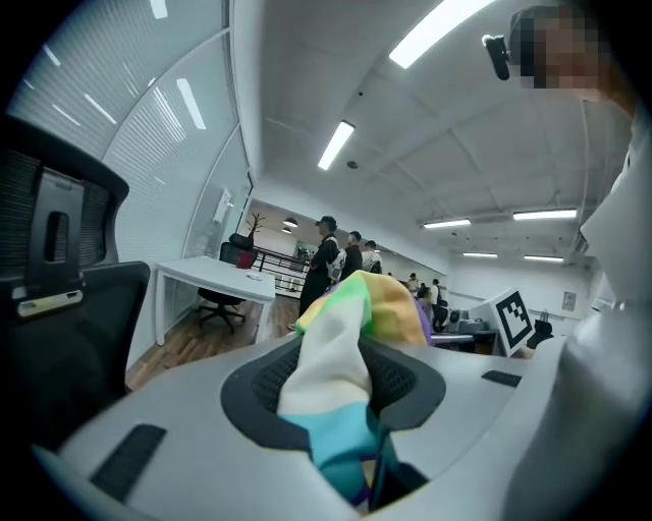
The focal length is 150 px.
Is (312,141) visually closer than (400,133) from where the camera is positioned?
No

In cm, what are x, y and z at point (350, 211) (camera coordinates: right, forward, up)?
(63.6, 401.0, 129.3)

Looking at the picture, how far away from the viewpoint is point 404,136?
2.140m

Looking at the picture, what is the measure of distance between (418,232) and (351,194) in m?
2.772

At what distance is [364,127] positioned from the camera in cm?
222.6

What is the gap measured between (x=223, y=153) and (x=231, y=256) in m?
1.251

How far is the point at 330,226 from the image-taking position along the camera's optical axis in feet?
5.996

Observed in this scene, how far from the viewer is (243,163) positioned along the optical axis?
6.354 ft

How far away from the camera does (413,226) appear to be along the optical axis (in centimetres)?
475.8

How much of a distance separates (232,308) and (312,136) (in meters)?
3.422

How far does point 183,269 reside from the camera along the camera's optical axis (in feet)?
3.164

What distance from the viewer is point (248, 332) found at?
64.45 inches

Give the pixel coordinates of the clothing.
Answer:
(336, 377)

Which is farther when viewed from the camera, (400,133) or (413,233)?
(413,233)

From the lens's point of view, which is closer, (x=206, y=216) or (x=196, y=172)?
(x=196, y=172)

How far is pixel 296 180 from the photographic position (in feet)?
11.380

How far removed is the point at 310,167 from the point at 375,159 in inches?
62.33

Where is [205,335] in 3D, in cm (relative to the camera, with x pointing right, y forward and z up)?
(-128.4, 127.2, -80.6)
